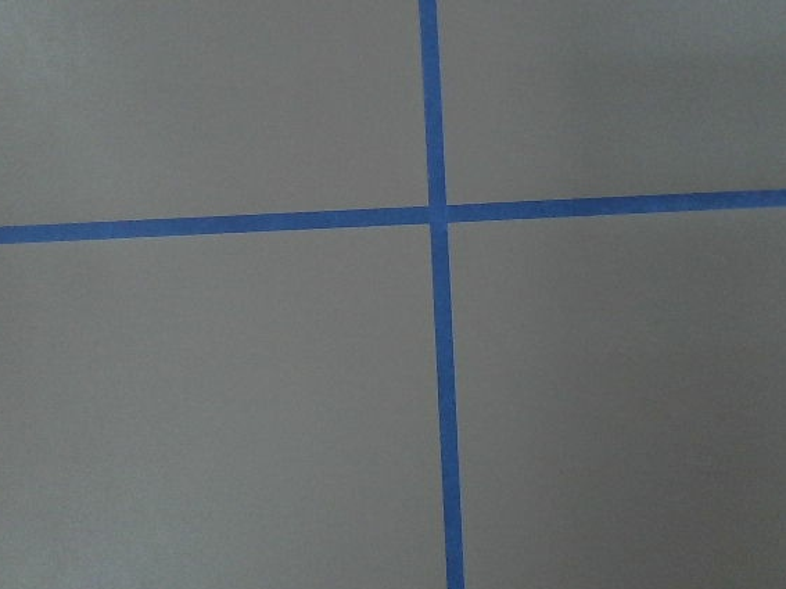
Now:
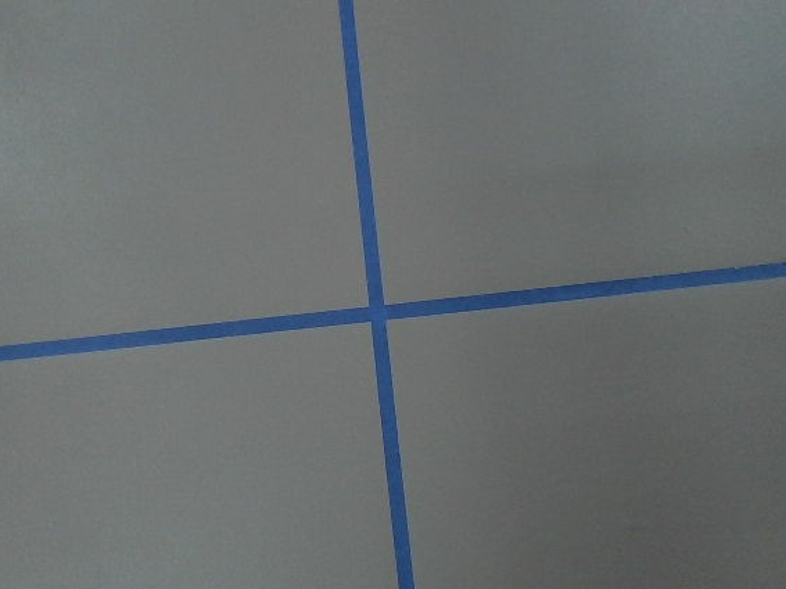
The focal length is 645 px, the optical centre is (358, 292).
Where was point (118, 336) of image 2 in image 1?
[136, 222]
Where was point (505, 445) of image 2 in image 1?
[573, 373]
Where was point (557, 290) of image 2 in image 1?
[649, 200]
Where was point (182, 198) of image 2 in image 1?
[216, 65]
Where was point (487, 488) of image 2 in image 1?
[549, 419]
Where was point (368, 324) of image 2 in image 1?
[426, 226]
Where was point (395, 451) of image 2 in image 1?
[448, 372]
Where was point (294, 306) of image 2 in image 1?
[342, 201]
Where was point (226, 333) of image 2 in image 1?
[262, 227]
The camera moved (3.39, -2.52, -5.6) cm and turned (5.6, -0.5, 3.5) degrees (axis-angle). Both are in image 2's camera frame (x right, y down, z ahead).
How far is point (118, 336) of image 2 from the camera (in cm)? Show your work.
In image 1: (136, 222)
Lens distortion: small
Without the rotation = (136, 222) rotated by (-5.6, 0.5, -3.5) degrees = (141, 299)
Shift in y = 299 − 336 = -37 px
Pixels from centre = 299 − 292 = 7 px
Depth = (focal length × move down − pixels from centre × move ahead) / shift = (645 × (-2.52) − 7 × (-5.6)) / (-37) = (-1625.4 − (-39.2)) / (-37) = -1586.2 / (-37) = 42.9 cm
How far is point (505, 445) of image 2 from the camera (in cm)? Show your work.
In image 1: (573, 373)
Lens distortion: small
Without the rotation = (573, 373) rotated by (-5.6, 0.5, -3.5) degrees = (589, 425)
Shift in x = 589 − 505 = 84 px
Pixels from centre = 589 − 358 = 231 px
Depth = (focal length × move right − pixels from centre × move ahead) / shift = (645 × 3.39 − 231 × (-5.6)) / 84 = (2186.55 − (-1293.6)) / 84 = 3480.15 / 84 = 41.4 cm
